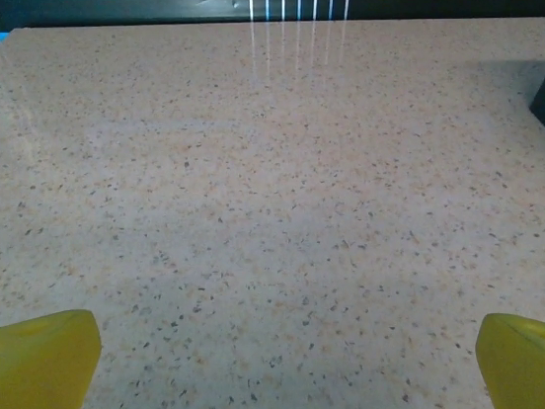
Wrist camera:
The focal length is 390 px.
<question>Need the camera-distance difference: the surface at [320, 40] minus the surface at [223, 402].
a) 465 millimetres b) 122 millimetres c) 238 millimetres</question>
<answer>c</answer>
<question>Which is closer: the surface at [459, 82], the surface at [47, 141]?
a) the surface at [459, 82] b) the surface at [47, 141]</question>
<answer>b</answer>
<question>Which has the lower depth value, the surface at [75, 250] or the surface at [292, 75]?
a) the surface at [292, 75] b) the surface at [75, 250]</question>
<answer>b</answer>
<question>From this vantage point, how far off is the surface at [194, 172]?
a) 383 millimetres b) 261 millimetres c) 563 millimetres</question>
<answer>b</answer>
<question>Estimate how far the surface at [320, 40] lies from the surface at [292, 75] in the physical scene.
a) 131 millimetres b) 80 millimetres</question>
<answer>b</answer>
